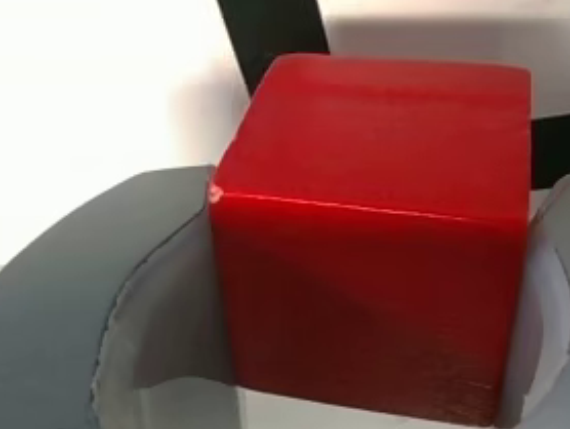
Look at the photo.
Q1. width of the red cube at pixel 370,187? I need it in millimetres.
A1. 39 millimetres

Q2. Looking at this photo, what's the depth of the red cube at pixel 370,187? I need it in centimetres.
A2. 10.1 centimetres

